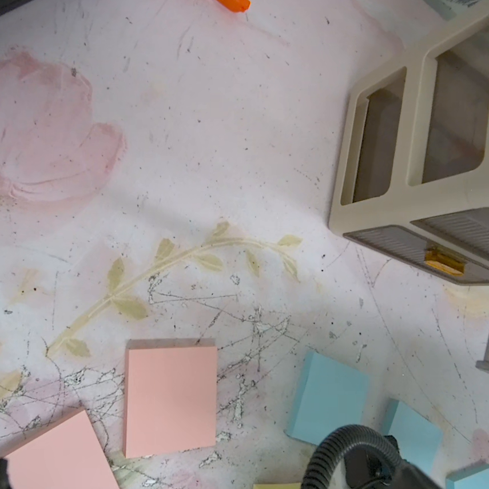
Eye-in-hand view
Would the pink note at <170, 374> be too wide for fingers opened to 20 centimeters? True or false?
=> False.
hey, quick one: which side does the pink note at <170, 374> need to scoot toward to be centred horizontally in the picture?
=> right
